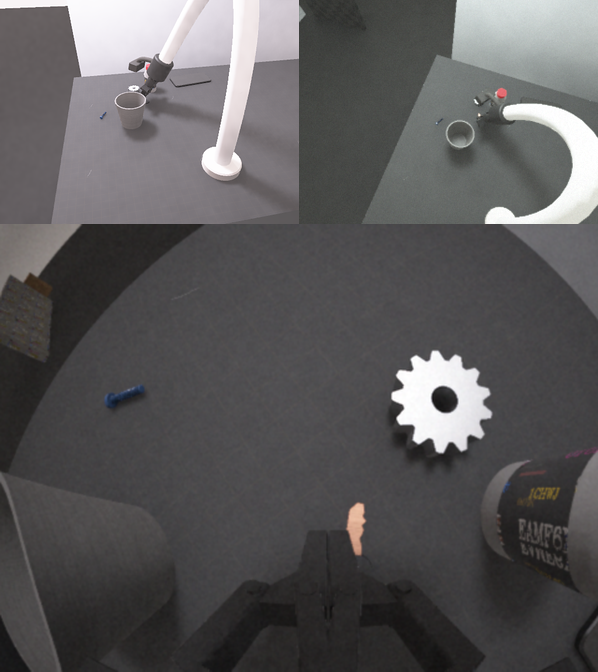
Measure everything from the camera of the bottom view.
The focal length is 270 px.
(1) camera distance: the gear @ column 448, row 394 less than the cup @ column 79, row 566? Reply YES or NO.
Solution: NO.
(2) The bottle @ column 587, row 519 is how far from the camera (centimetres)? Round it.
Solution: Around 3 cm.
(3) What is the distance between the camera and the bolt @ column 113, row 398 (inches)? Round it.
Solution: Around 5 in.
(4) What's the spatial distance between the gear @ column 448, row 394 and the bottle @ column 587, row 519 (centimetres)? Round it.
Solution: Around 7 cm.
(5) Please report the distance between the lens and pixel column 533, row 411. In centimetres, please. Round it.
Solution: Around 9 cm.
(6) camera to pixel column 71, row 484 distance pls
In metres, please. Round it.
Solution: Around 0.15 m.
